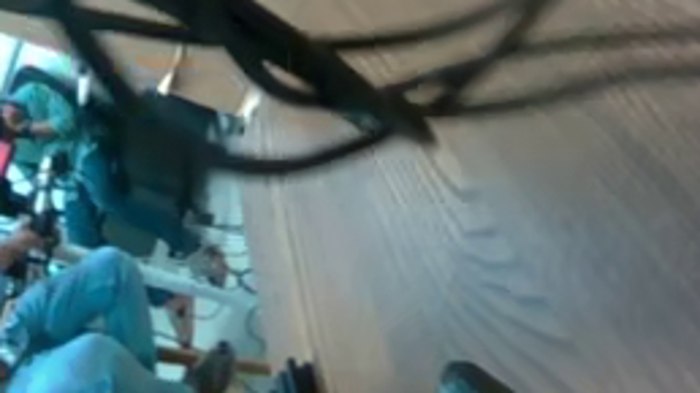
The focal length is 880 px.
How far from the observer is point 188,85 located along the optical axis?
1056mm

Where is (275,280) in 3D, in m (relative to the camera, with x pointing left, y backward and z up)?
(0.067, -0.783, -0.072)

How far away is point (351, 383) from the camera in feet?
2.004

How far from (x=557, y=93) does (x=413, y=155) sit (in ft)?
0.464

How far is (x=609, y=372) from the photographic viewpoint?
1.381 ft

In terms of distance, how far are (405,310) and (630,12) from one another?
0.727ft

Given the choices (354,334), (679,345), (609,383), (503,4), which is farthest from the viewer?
(354,334)

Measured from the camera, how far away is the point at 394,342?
1.908ft

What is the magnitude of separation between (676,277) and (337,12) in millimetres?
507

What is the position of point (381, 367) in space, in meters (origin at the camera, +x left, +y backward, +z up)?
(-0.016, -0.586, -0.105)

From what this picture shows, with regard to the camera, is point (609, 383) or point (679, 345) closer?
point (679, 345)

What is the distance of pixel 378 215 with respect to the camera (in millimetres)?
649

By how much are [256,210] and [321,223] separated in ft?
0.538

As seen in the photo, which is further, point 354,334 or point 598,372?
point 354,334

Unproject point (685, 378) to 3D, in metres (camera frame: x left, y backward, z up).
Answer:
(-0.124, -0.386, -0.067)

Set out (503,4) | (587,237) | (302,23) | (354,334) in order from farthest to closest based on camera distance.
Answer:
(302,23) → (354,334) → (503,4) → (587,237)

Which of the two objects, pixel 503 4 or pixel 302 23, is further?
pixel 302 23

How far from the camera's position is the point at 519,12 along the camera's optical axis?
0.564m

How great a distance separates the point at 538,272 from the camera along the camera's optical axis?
48.0 centimetres

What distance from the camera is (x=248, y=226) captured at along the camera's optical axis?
0.882 meters

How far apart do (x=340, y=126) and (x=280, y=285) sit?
145 millimetres

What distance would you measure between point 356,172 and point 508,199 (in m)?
0.200

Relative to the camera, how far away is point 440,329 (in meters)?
0.540
